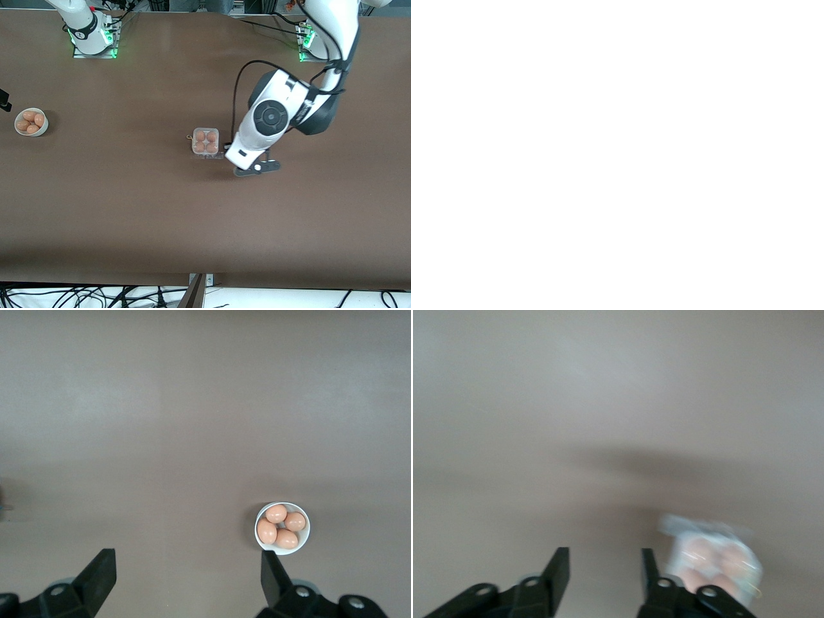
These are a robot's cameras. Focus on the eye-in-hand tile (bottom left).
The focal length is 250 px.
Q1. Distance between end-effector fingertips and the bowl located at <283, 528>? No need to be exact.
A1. roughly 43 centimeters

